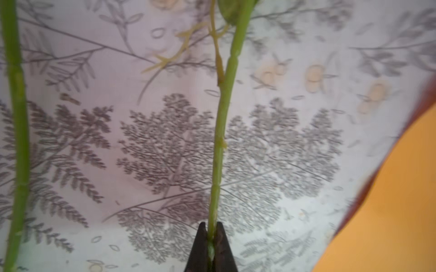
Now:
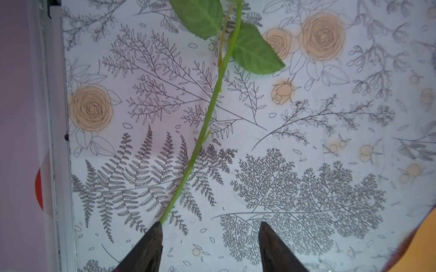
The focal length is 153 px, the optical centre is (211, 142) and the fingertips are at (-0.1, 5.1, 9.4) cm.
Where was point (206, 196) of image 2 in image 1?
[83, 191]
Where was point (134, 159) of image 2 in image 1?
out of view
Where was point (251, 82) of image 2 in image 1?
out of view
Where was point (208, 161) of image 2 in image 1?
[66, 136]
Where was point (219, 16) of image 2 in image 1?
out of view
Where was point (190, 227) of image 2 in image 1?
[73, 240]
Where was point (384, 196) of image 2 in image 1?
[341, 137]
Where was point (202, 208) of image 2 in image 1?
[83, 211]
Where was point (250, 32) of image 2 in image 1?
out of view
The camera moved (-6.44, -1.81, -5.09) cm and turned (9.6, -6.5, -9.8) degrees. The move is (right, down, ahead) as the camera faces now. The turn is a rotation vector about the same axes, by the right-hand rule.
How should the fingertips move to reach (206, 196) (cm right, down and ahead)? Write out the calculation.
In image 1: (83, 191)
Lens distortion: small
With the camera's turn undone = (83, 191) rotated by (-9.6, 6.5, 9.8) degrees = (96, 194)
Parallax in x = 96 - 206 = -110 px
Pixels from centre = 96 - 211 = -115 px
Depth = (focal length * move right - pixels from centre * move ahead) / parallax = (153 * (-6.44) - (-115) * (-5.09)) / (-110) = (-985.32 - 585.35) / (-110) = -1570.67 / (-110) = 14.3 cm
Right of the camera ~ -0.5 cm
Down from the camera ~ 4.7 cm
Offset = (right, down, depth) - fingertips = (-0.5, 4.7, 14.3) - (-0.1, 5.1, 9.4) = (-0.4, -0.4, 4.9) cm
Is that point where the fingertips would close? no
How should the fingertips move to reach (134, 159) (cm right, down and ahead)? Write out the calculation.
In image 1: out of view, so can't triangulate
Depth by eye ~ 14.2 cm
Right of the camera ~ -7.2 cm
Down from the camera ~ 1.4 cm
Offset = (right, down, depth) - fingertips = (-7.2, 1.4, 14.2) - (-0.1, 5.1, 9.4) = (-7.1, -3.7, 4.8) cm
Is that point where the fingertips would close? no
